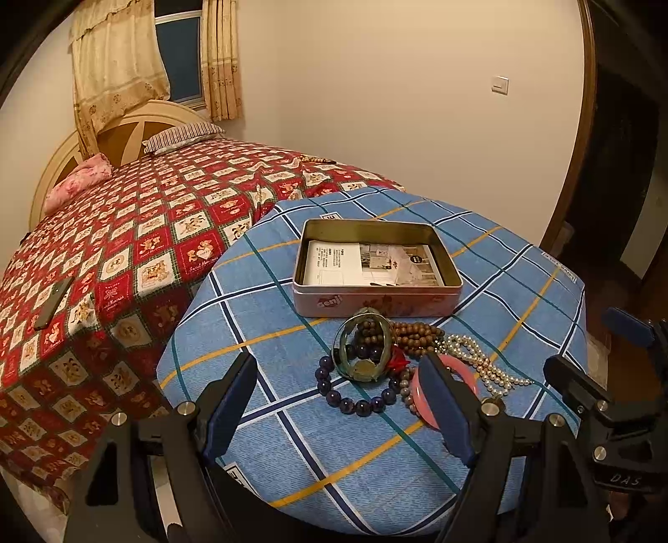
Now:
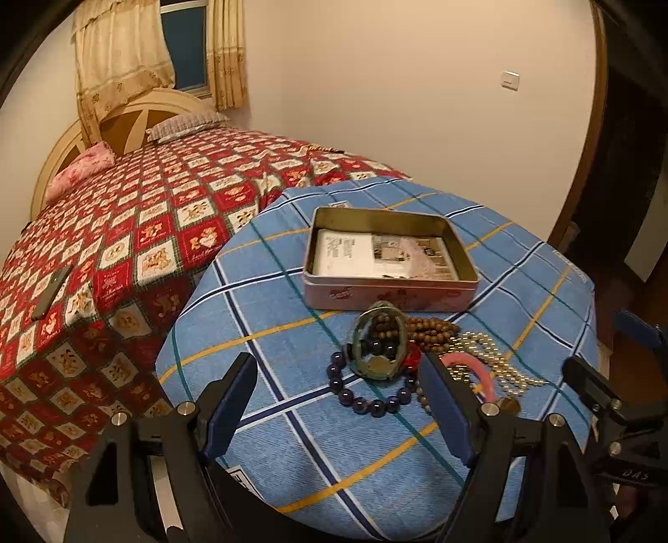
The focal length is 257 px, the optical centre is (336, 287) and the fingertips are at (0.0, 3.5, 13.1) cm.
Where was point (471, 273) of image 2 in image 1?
[455, 279]
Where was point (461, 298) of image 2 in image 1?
[446, 302]
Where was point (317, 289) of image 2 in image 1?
[307, 298]
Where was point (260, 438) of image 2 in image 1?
[254, 437]
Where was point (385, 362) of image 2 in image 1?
[370, 365]
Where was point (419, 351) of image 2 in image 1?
[403, 355]
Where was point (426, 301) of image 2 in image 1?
[411, 307]
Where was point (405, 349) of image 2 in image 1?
[389, 352]
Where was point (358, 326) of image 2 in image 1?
[344, 332]
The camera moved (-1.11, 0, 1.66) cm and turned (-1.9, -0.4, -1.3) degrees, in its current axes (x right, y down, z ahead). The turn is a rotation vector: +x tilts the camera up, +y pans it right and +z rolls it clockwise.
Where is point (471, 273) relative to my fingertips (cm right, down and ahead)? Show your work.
Match in image 1: (455, 279)
Lens distortion: too large to triangulate
Depth ≈ 27.7 cm
Right of the camera ≈ 16.1 cm
Down from the camera ≈ -1.7 cm
From the fingertips = (right, down, depth) - fingertips = (16.1, -1.7, 27.7) - (0.0, 3.5, 13.1) = (16.1, -5.2, 14.6) cm
Between the fingers? no
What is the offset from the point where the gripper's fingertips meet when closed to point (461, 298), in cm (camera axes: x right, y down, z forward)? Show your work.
Match in image 1: (446, 302)
Lens distortion: too large to triangulate
Depth ≈ 26.6 cm
Right of the camera ≈ 14.1 cm
Down from the camera ≈ 1.2 cm
From the fingertips = (right, down, depth) - fingertips = (14.1, 1.2, 26.6) - (0.0, 3.5, 13.1) = (14.1, -2.3, 13.5) cm
Between the fingers? no
